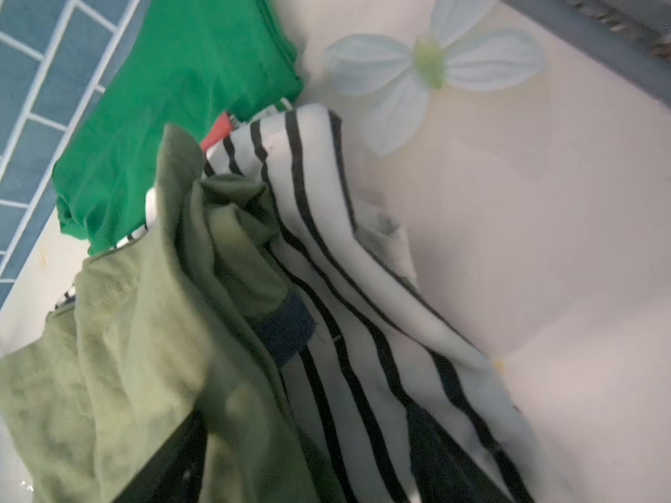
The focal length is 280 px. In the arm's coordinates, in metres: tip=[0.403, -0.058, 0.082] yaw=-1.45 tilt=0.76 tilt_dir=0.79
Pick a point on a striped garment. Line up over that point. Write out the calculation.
Striped garment: pixel (389, 383)
Going straight down, the gripper lands at: (370, 370)
Gap right in the picture ≈ 0.022 m
Gap up in the picture ≈ 0.008 m (as if seen from straight overhead; perspective puts the point's pixel below the landing spot)
Picture right, in the arm's axes = (cos(yaw), sin(yaw)) = (cos(-1.45), sin(-1.45)) = (0.121, -0.993)
Picture up, in the arm's axes = (-sin(yaw), cos(yaw)) = (0.993, 0.121)
Move = gap right * picture right + gap up * picture up = 0.022 * (0.121, -0.993) + 0.008 * (0.993, 0.121) = (0.011, -0.021) m
New position = tip + move = (0.403, -0.058) + (0.011, -0.021) = (0.414, -0.079) m
Distance to move = sqrt(0.011^2 + (-0.021)^2) = 0.024 m
Lined up before the move (within 0.02 m)? 0.024 >= 0.02, so no
